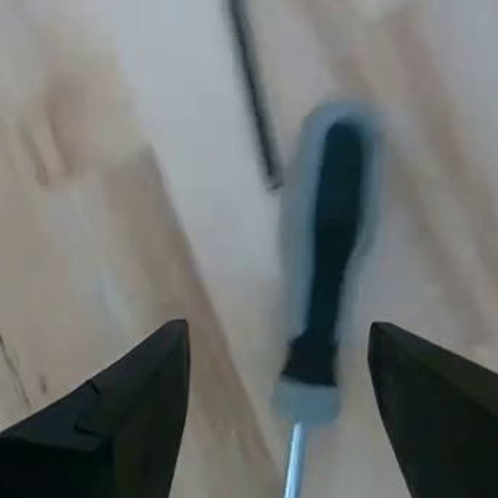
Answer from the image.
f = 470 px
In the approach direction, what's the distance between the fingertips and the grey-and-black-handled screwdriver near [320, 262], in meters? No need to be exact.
The approach depth from the fingertips to the grey-and-black-handled screwdriver near [320, 262] is about 0.04 metres.
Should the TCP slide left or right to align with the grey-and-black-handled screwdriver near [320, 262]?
For alignment with the grey-and-black-handled screwdriver near [320, 262], the direction of travel is right.
